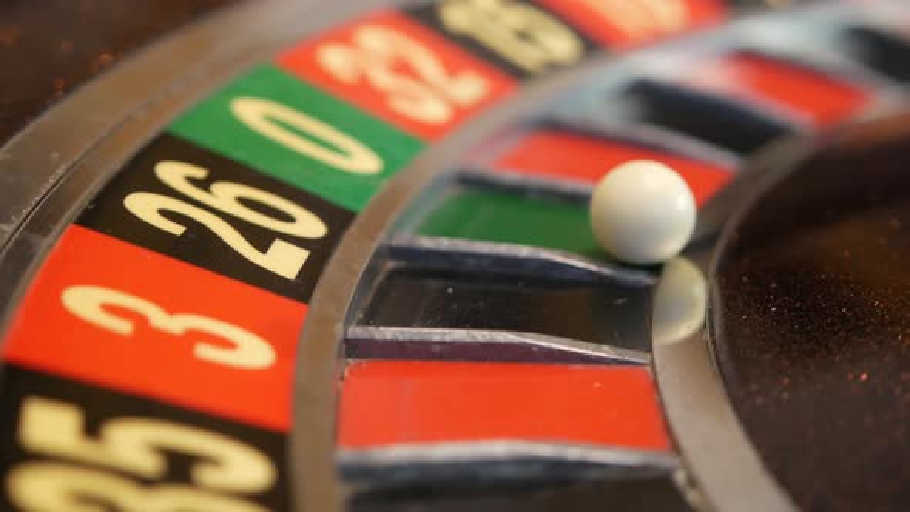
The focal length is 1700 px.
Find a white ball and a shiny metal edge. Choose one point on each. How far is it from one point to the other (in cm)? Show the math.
White ball: at (642, 212), depth: about 31.8 cm
Shiny metal edge: at (495, 461), depth: about 26.7 cm
Gap across the image: about 5.0 cm
Depth gap = 31.8 - 26.7 = 5.1 cm
Distance = sqrt(gap across the image^2 + depth gap^2) = sqrt(5.0^2 + 5.1^2) = 7.1 cm
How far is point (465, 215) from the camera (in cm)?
35.1
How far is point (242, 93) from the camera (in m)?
0.37
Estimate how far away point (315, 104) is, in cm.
37.9
